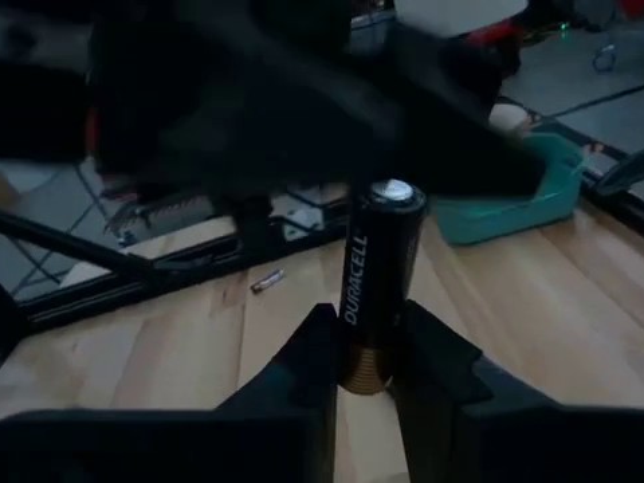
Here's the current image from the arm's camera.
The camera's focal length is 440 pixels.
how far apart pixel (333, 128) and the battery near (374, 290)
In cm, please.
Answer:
roughly 3.1cm
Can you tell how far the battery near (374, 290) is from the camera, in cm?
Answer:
roughly 8.5cm
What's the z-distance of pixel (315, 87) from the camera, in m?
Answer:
roughly 0.076m
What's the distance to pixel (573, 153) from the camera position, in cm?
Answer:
roughly 43.9cm
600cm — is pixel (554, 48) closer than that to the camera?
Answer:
yes
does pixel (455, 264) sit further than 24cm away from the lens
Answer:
yes
